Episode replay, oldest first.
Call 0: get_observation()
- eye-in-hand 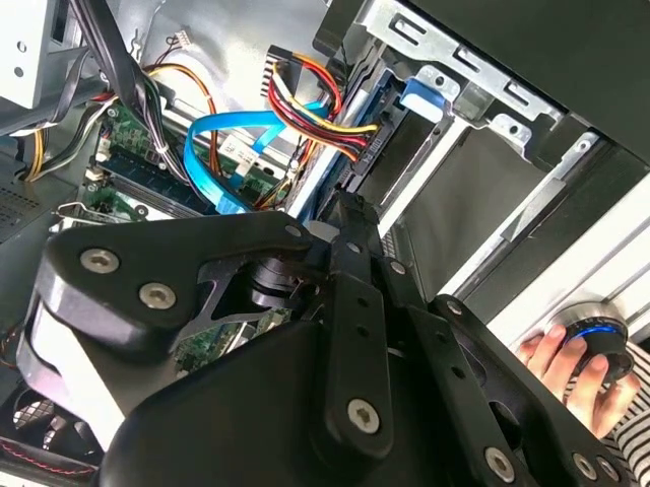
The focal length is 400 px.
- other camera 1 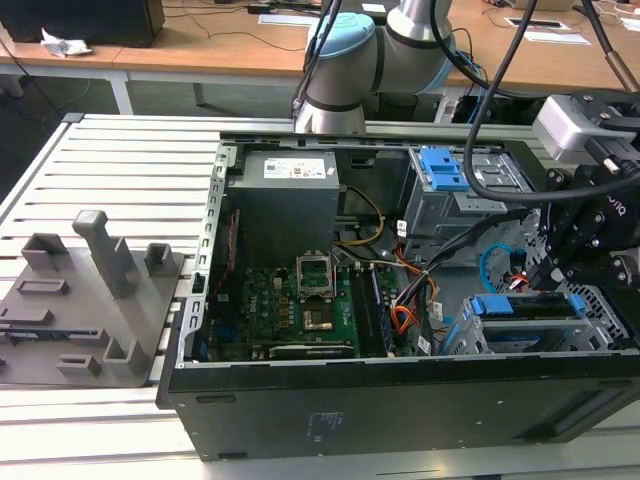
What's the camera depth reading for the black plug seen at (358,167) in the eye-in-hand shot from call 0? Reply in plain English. It's 6.9in away.
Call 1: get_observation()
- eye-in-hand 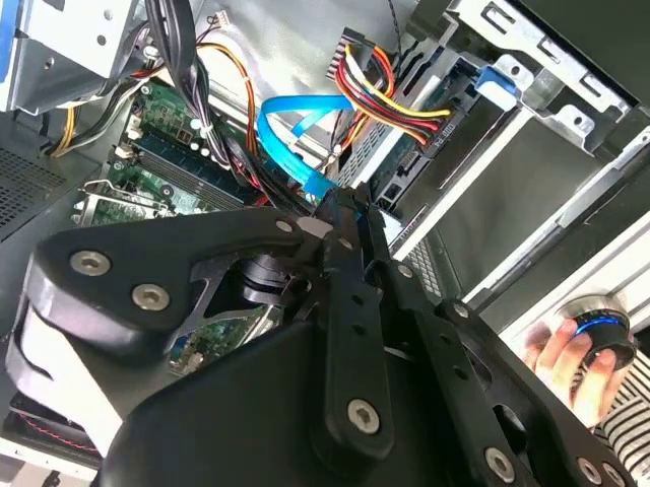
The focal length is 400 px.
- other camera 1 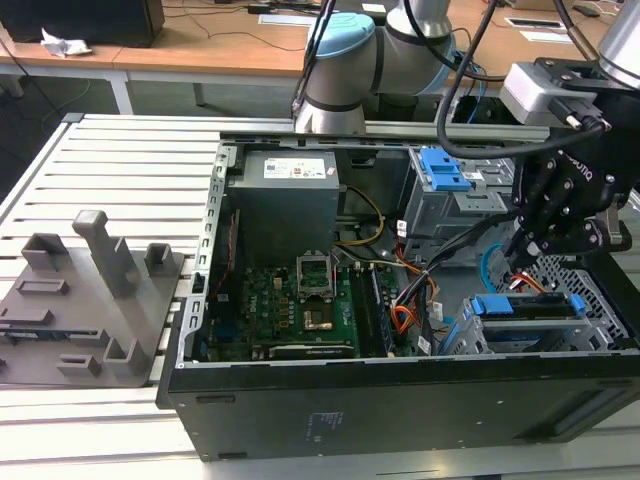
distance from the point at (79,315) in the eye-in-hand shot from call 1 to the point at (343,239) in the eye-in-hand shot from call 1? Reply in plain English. Looks like 3.0in.
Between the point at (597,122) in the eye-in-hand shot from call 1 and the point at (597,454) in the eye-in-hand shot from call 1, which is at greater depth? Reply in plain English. The point at (597,122) in the eye-in-hand shot from call 1, I'd say.
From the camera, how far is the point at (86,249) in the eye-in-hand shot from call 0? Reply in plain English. I'd say 2.8in.
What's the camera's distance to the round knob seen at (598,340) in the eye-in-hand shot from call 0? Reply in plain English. About 14.7in from the camera.
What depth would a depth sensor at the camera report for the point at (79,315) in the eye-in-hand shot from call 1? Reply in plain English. Somewhere near 2.5in.
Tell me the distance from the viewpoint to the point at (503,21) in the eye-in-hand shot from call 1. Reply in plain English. Depth: 5.5in.
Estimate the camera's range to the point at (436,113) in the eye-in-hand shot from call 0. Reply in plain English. Looks like 6.0in.
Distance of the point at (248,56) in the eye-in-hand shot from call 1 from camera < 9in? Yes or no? No
